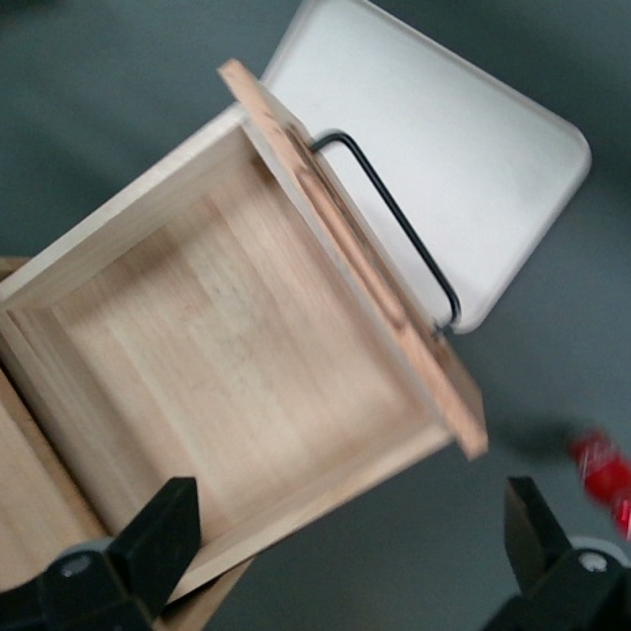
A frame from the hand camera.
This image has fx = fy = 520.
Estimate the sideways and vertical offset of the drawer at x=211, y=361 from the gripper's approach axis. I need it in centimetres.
Left 12.7 cm, then down 2.5 cm
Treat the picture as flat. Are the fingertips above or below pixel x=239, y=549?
Above
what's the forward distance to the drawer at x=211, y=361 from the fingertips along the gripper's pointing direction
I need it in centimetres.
26.5 cm
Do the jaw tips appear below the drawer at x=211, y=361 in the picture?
Yes
